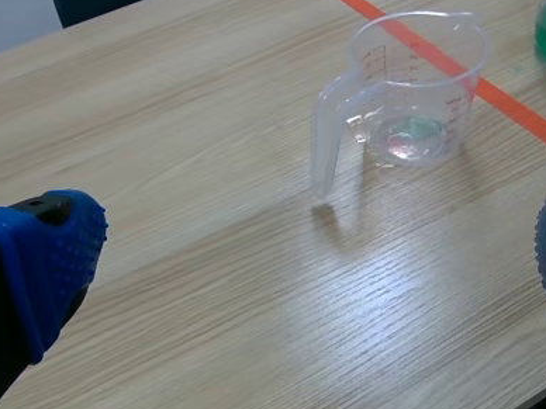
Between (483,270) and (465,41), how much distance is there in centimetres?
16.2

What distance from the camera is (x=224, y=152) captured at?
45.8 centimetres

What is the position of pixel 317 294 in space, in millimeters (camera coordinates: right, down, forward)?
(28, 57, 353)

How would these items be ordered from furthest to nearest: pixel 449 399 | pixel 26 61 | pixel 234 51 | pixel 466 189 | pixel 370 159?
pixel 26 61 → pixel 234 51 → pixel 370 159 → pixel 466 189 → pixel 449 399

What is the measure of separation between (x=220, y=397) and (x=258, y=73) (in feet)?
1.03

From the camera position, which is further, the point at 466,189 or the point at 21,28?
the point at 21,28

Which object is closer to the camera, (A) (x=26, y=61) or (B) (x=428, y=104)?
(B) (x=428, y=104)

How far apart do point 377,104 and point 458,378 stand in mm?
179

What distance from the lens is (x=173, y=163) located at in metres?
0.46

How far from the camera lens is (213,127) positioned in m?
0.48

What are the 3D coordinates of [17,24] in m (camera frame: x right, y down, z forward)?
(-0.462, -0.327, 0.990)

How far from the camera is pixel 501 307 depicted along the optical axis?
0.33m

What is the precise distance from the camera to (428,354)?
0.32 meters

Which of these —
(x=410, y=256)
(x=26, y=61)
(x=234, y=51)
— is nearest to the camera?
(x=410, y=256)

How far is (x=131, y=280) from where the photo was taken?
1.258ft

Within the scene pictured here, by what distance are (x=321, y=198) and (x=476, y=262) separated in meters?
0.12

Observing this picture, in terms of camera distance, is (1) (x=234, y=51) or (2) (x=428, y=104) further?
(1) (x=234, y=51)

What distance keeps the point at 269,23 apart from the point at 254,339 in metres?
0.37

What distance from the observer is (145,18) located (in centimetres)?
63.5

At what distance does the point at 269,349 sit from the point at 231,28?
38.1cm

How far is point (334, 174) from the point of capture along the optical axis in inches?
16.53

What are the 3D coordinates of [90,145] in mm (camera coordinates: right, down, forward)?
(-162, -53, 490)

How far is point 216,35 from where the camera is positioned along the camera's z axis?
1.918 ft
